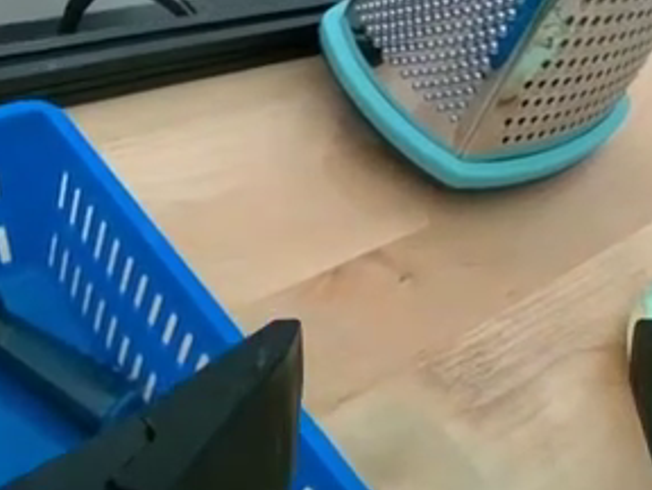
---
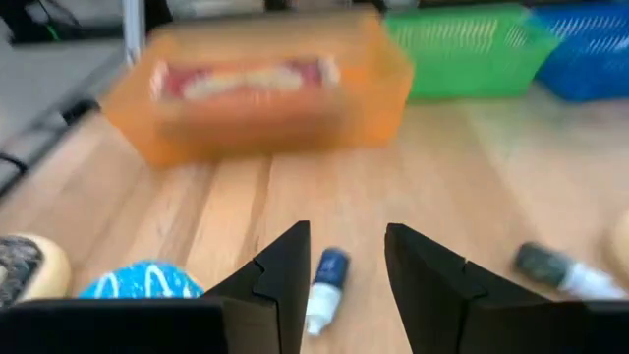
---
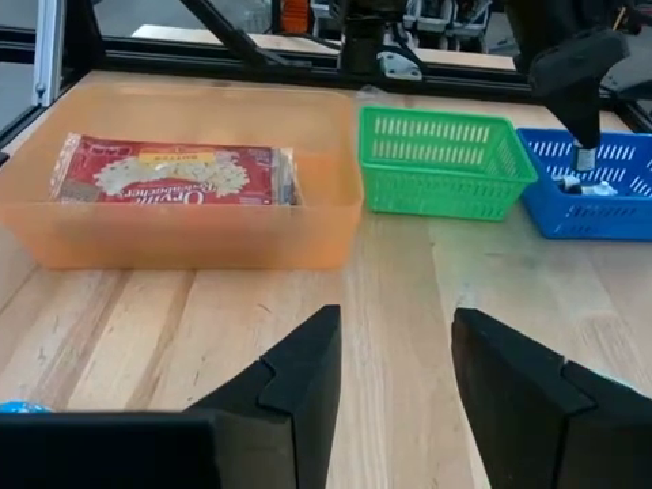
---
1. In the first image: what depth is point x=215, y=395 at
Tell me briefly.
81mm.
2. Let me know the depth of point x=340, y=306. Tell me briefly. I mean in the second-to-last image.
Approximately 180mm.
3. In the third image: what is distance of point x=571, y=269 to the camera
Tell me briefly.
About 356mm from the camera.
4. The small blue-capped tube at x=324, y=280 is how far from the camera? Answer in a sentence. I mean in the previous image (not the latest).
It's 176mm away.
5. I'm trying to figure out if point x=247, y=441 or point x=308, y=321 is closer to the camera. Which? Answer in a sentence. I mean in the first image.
It looks like point x=247, y=441 is nearer.
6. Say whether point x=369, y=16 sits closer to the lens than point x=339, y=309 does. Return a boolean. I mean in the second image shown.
False
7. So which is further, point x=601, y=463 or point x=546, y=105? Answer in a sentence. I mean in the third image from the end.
Point x=546, y=105 is more distant.
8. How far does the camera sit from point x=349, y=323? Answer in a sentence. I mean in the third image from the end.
The depth is 263mm.
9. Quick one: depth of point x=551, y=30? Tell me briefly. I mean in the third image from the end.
Looks like 253mm.
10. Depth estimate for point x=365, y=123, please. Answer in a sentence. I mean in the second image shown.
The camera is 268mm from point x=365, y=123.
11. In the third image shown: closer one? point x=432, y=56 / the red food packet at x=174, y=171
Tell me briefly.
Looks like the red food packet at x=174, y=171.
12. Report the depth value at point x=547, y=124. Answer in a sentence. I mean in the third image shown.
The camera is 548mm from point x=547, y=124.
